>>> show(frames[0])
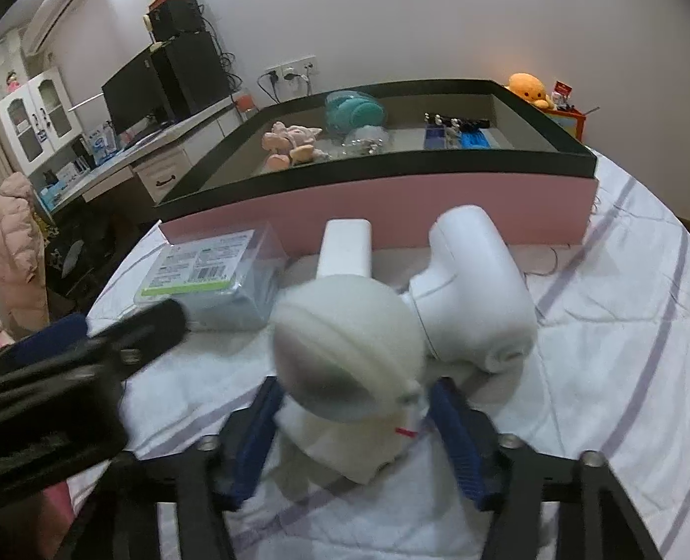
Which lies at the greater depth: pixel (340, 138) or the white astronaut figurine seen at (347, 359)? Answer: Pixel (340, 138)
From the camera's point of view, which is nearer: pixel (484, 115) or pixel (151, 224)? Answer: Pixel (484, 115)
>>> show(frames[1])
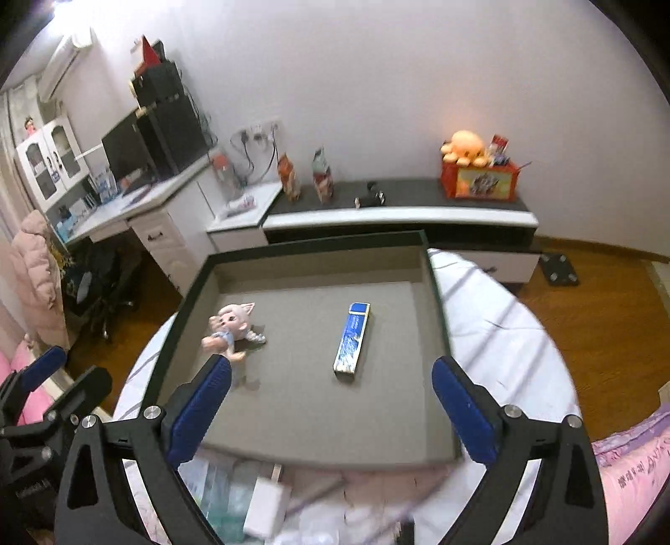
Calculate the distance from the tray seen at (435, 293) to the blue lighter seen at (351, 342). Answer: 9.1 centimetres
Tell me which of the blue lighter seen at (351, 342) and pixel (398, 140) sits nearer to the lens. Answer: The blue lighter seen at (351, 342)
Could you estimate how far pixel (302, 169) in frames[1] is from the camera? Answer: 121.6 centimetres
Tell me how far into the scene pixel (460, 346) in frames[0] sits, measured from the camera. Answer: 10.2 centimetres
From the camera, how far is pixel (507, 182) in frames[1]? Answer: 83.4 centimetres
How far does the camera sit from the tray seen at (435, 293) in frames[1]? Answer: 22.3 centimetres
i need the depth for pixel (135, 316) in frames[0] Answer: 8.8 centimetres
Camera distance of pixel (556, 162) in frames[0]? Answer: 12.2 centimetres
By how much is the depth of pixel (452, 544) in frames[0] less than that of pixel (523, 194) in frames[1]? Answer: 95.7 centimetres
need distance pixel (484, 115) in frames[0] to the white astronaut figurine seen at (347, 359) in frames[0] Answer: 34.8 centimetres
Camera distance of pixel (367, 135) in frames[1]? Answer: 103.0 centimetres
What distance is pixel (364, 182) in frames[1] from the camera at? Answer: 117.2 centimetres
